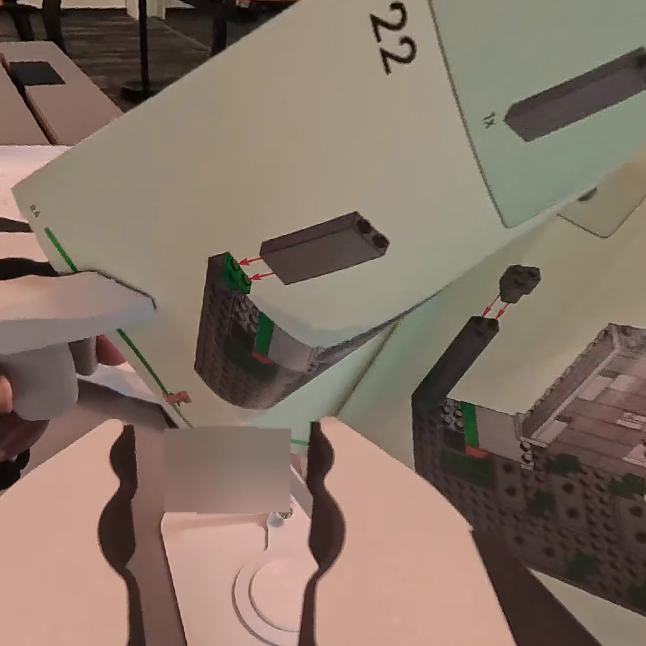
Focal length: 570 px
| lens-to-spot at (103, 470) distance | 98 mm. |
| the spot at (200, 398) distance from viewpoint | 217 mm. |
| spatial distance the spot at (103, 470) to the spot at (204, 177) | 99 mm. |
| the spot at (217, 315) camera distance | 194 mm. |
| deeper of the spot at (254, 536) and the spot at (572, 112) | The spot at (254, 536). |
